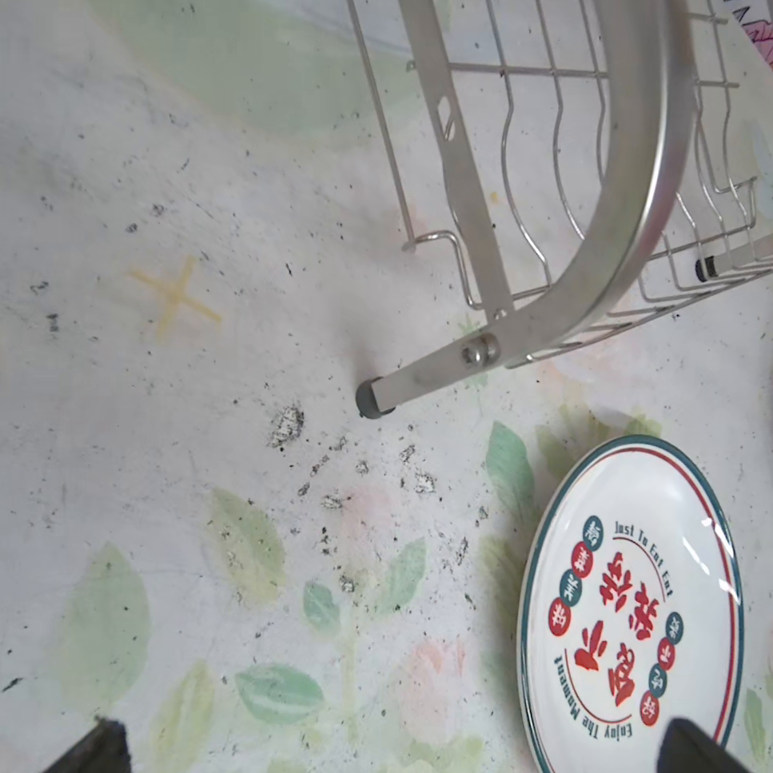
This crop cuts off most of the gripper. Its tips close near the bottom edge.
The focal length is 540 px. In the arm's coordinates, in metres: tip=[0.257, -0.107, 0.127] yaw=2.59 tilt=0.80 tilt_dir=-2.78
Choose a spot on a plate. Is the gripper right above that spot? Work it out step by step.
Plate: pixel (632, 583)
Where the gripper would land: (214, 643)
Offset right in the image: about 0.230 m
Offset up in the image: about 0.008 m
Image right, in the arm's axes = (cos(yaw), sin(yaw)) = (cos(2.59), sin(2.59)) = (-0.852, 0.524)
Image up, in the arm's axes = (-sin(yaw), cos(yaw)) = (-0.524, -0.852)
Move = offset right * image right + offset up * image up = 0.230 * (-0.852, 0.524) + 0.008 * (-0.524, -0.852) = (-0.200, 0.114) m
Target = tip + move = (0.257, -0.107) + (-0.200, 0.114) = (0.057, 0.007) m
Length of the move = sqrt((-0.200)^2 + 0.114^2) = 0.230 m
Lined up (within 0.02 m)? 0.230 >= 0.02, so no
